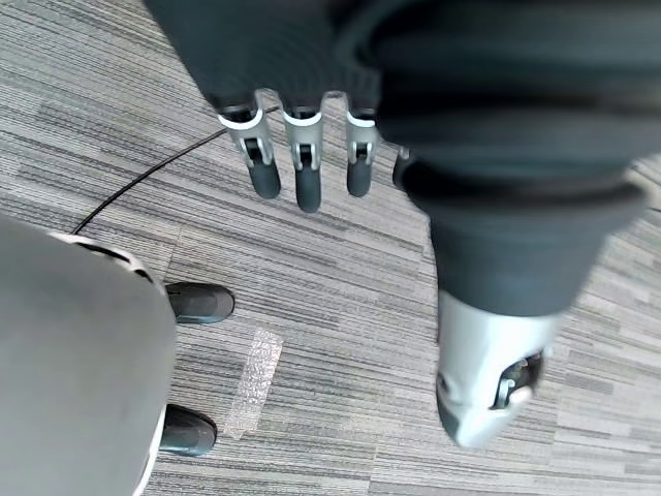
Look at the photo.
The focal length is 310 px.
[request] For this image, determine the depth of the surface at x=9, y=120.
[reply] Around 47.2 centimetres
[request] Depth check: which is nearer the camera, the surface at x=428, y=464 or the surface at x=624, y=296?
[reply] The surface at x=428, y=464
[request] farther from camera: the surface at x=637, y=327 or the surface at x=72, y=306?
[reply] The surface at x=637, y=327
